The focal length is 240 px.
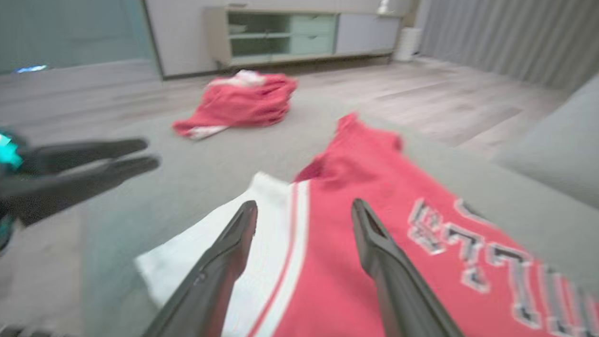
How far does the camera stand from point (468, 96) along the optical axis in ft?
6.349

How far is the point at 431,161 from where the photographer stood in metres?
0.300

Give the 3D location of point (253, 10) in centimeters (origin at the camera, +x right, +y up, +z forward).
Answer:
(-32.8, 112.2, 174.5)

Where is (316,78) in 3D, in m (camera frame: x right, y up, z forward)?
(0.147, 0.791, 2.144)

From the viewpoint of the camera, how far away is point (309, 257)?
0.168 m

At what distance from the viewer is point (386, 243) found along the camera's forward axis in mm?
76

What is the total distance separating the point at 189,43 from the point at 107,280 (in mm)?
2130

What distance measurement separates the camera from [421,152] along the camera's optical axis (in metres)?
0.322

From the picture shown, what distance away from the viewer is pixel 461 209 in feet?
0.634

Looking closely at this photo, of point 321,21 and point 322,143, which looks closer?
point 322,143

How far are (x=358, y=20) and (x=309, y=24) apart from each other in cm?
54.6

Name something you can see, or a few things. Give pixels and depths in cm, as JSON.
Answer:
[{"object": "garment", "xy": [338, 236], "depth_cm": 17.3}, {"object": "low cabinet", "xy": [300, 35], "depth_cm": 201.4}]

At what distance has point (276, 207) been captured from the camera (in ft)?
0.708

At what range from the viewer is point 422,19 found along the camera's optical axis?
3279 millimetres

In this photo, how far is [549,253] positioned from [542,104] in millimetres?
2596

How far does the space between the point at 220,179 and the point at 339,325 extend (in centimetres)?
19.3

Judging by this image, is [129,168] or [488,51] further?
[488,51]

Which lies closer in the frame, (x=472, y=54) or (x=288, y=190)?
(x=288, y=190)
